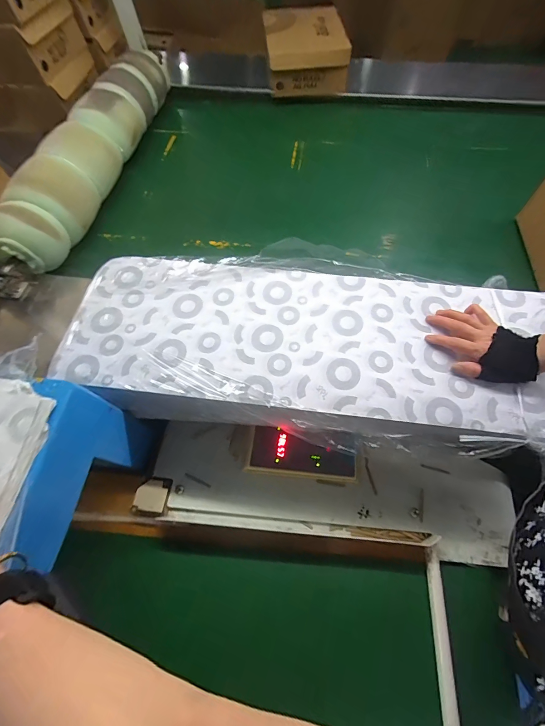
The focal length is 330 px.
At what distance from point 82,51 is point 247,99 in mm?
463

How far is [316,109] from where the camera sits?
96.6 centimetres

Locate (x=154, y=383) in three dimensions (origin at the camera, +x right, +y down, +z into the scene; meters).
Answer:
(-0.169, 0.028, 0.499)

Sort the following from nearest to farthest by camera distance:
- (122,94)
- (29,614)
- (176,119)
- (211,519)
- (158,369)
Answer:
(29,614) < (158,369) < (211,519) < (122,94) < (176,119)

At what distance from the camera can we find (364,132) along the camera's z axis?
98.6 centimetres

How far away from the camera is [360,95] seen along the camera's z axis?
927 mm

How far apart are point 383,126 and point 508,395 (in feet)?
3.09

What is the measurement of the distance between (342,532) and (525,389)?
350mm

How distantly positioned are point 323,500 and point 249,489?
12.6 cm

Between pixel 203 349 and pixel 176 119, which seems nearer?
pixel 203 349

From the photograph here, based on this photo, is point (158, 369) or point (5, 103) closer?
point (158, 369)

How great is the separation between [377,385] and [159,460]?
39.4cm

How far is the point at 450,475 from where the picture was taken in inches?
22.12

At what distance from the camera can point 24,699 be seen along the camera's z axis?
0.21 metres

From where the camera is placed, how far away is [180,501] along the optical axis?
0.58 metres

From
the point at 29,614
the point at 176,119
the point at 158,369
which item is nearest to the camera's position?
the point at 29,614

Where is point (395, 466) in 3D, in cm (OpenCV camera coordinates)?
(21.6, 17.6, 56.9)

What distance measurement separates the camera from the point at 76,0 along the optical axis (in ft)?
2.70

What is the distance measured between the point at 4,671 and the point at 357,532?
44.0cm

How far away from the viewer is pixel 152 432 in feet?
1.99

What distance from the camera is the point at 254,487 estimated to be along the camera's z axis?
0.58 metres

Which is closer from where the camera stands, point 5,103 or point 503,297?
point 503,297

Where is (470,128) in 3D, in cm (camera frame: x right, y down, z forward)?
(57.9, -68.2, 86.0)
